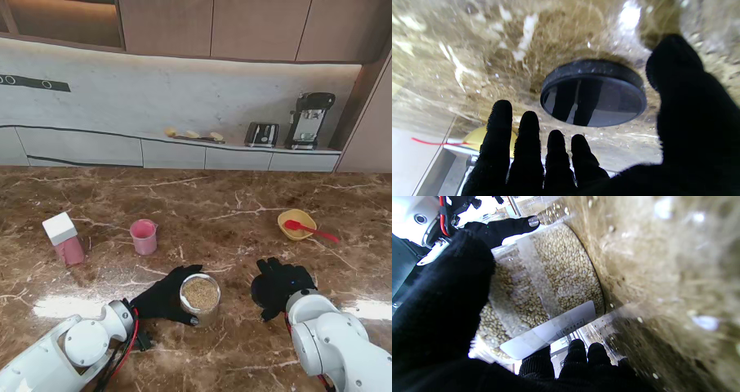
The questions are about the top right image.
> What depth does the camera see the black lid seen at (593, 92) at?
10.9 cm
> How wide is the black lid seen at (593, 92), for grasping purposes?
7.9 cm
